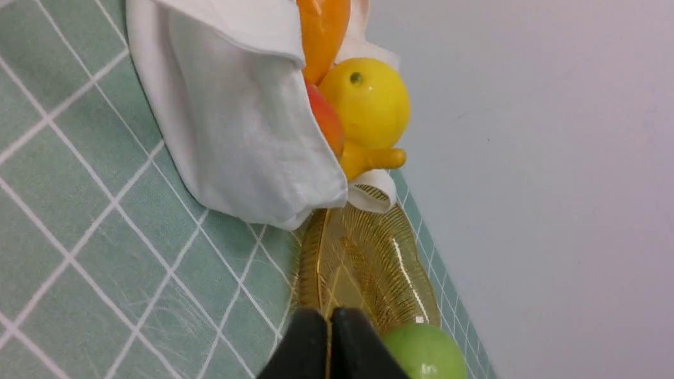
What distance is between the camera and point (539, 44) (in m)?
0.588

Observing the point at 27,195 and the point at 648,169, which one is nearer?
the point at 27,195

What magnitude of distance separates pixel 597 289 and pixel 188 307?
60.1 centimetres

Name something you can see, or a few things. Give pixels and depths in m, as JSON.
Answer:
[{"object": "dish", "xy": [368, 263], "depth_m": 0.532}, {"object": "bag", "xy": [241, 136], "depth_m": 0.277}, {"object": "lemon", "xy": [365, 102], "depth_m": 0.355}]

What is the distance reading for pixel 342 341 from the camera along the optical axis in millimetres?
99

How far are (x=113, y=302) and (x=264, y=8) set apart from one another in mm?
144

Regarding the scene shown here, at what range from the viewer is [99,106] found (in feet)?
0.896

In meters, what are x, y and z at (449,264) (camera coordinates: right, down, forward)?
(0.150, 0.100, 0.766)

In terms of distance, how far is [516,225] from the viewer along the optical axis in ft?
2.333

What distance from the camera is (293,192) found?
0.284 m

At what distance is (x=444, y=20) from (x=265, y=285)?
36.1cm

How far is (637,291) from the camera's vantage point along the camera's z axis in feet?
2.365

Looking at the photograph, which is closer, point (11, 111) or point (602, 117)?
point (11, 111)

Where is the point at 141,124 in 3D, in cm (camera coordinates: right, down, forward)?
(-10.1, -3.4, 29.7)

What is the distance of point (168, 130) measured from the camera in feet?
0.997

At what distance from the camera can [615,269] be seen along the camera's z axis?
2.335 ft

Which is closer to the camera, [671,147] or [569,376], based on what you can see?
[671,147]

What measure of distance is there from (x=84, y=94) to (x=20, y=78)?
0.033 m
